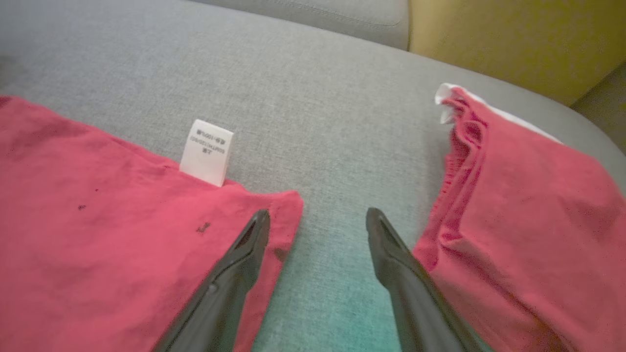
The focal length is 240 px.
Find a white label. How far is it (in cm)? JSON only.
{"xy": [207, 151], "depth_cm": 13.4}
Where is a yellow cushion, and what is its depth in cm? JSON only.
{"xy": [513, 39], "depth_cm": 34.8}
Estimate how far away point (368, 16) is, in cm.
42.4
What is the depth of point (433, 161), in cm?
18.4
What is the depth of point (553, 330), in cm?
10.8
